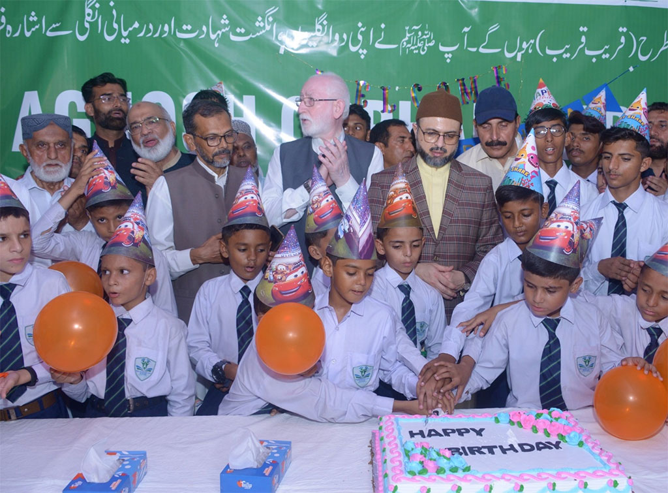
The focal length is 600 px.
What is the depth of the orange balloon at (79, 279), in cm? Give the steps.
Edges: (48, 268), (100, 281)
True span ≈ 22.8 cm
Span in pixels = √((100 - 48)² + (281 - 268)²) = 54 px
Distance from the camera = focal length · true span / span in pixels = 600 · 22.8 / 54 = 253.3 cm
